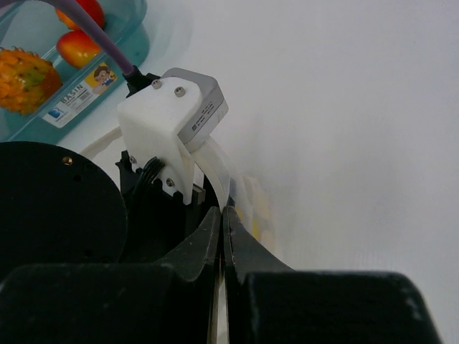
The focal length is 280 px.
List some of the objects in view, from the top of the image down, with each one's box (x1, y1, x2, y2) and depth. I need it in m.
1. teal plastic basin: [0, 0, 149, 143], 0.517 m
2. red yellow fruit: [57, 31, 100, 69], 0.471 m
3. yellow dragon fruit: [0, 48, 62, 115], 0.427 m

